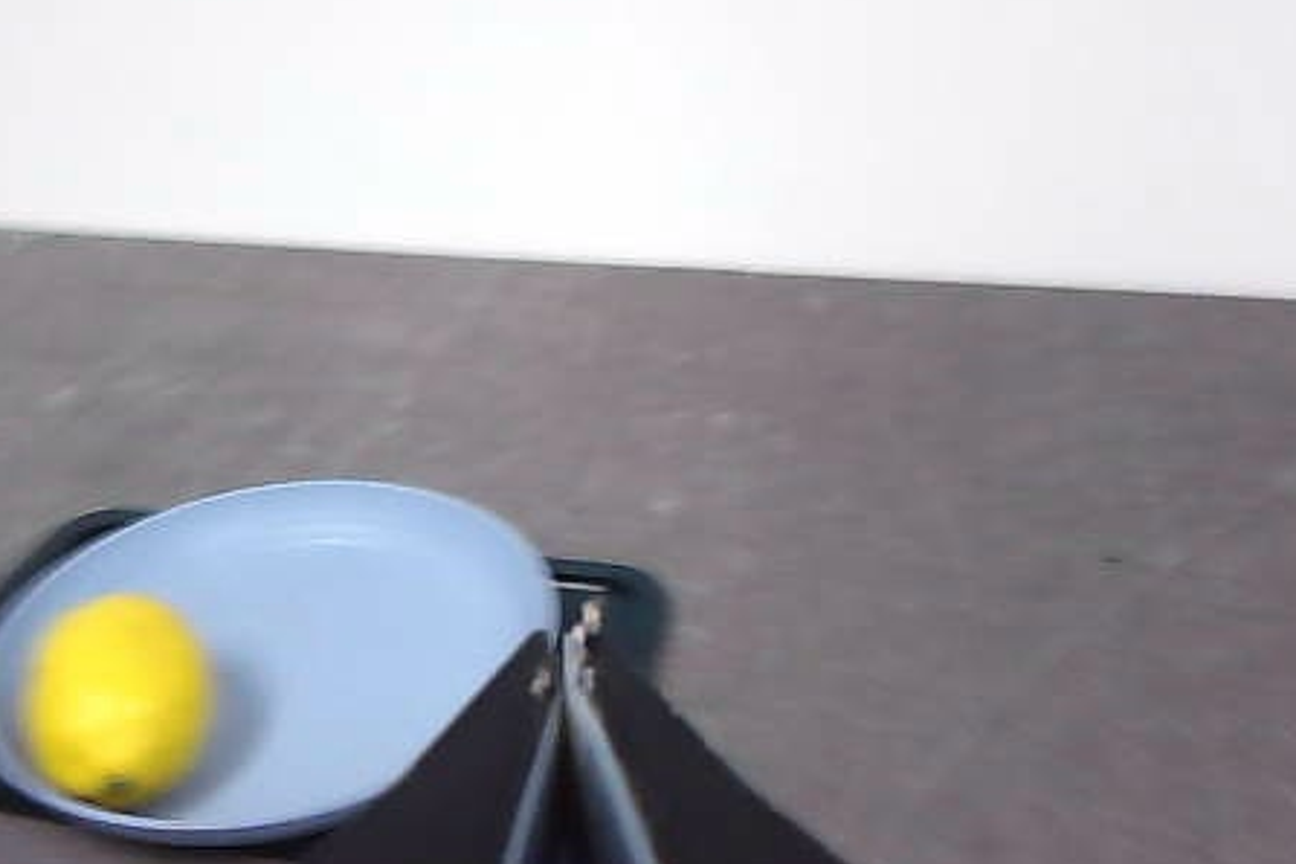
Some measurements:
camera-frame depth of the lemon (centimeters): 40.0
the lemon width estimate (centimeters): 5.7
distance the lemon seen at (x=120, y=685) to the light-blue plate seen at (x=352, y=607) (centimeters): 12.2
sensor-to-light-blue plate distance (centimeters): 51.0
